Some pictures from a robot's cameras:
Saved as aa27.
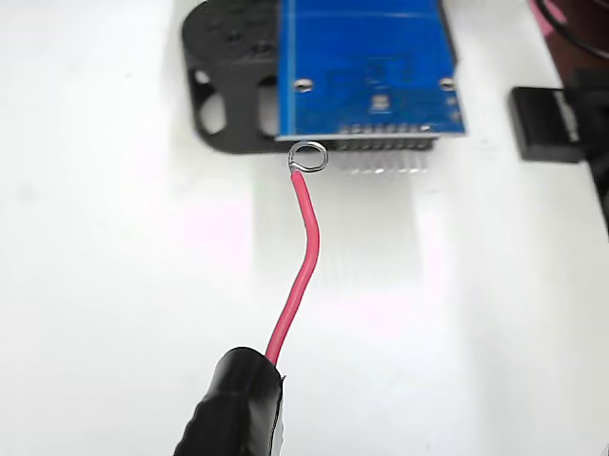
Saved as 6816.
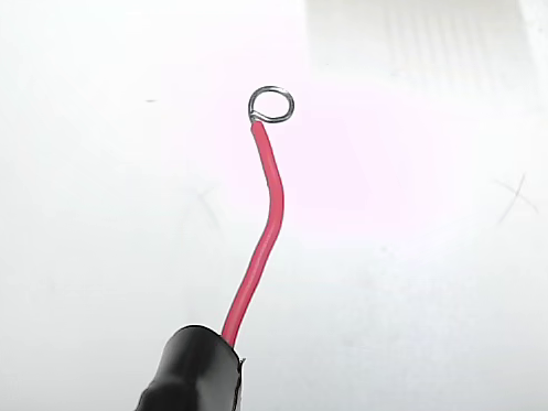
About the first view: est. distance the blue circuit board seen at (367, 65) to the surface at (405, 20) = 4.6 centimeters
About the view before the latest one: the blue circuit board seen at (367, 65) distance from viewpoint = 32.8 centimeters
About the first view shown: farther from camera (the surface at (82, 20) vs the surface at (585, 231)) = the surface at (82, 20)
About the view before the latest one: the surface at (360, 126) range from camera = 30.4 centimeters
